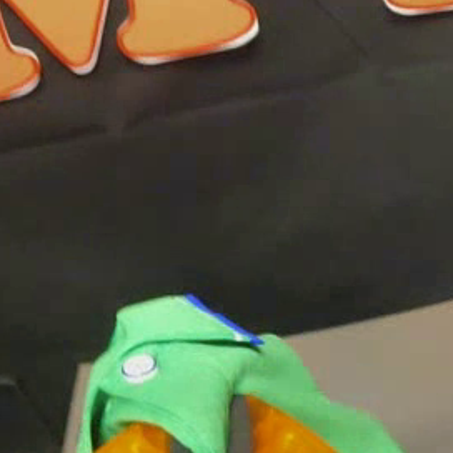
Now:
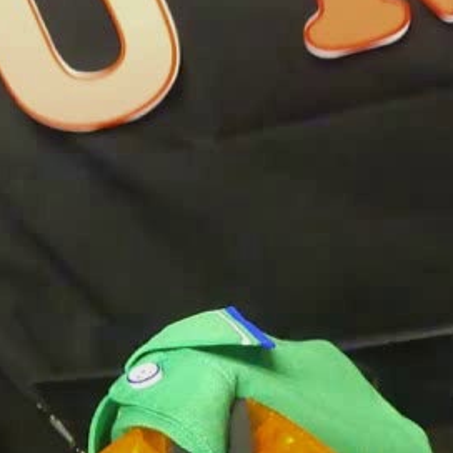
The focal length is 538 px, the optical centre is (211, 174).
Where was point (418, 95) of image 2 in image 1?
[57, 142]
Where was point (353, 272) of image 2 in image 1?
[13, 300]
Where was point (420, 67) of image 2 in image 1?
[57, 116]
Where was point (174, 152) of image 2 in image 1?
out of view
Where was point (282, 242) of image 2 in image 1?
out of view
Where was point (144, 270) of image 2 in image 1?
out of view
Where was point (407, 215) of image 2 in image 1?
[49, 252]
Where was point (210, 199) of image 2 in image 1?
out of view
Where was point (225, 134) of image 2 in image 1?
out of view
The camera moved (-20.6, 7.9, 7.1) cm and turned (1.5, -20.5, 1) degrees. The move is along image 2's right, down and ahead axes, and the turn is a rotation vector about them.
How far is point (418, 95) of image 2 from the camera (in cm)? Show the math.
Same point in image 1: (57, 142)
Lens distortion: too large to triangulate
Estimated depth ≈ 57.5 cm
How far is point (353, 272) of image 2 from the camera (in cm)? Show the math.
Same point in image 1: (13, 300)
Lens distortion: too large to triangulate
Estimated depth ≈ 69.9 cm
